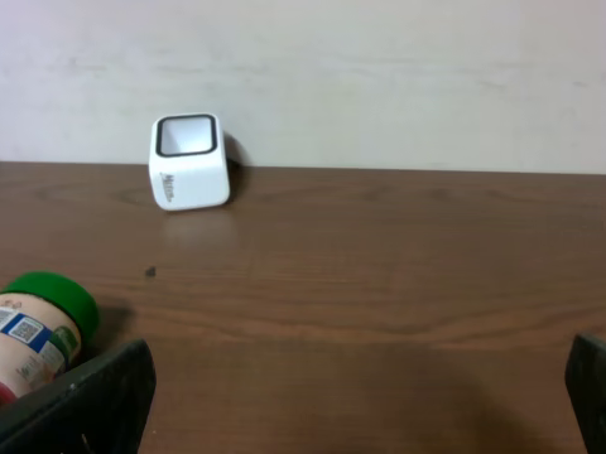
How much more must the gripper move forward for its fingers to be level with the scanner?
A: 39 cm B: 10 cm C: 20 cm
A: 39 cm
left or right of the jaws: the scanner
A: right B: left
B: left
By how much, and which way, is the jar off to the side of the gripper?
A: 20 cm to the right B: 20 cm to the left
B: 20 cm to the left
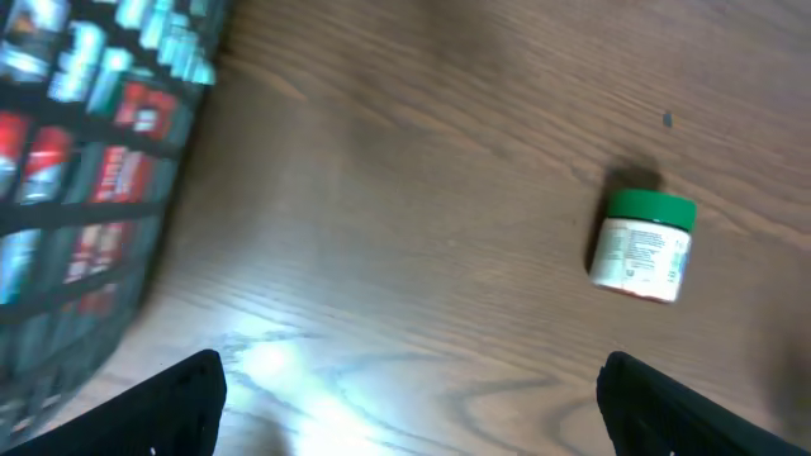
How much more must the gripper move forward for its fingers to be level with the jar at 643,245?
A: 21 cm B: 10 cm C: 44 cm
A: 21 cm
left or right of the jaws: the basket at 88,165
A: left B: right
A: left
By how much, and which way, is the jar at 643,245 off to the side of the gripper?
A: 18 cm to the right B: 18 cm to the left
A: 18 cm to the right
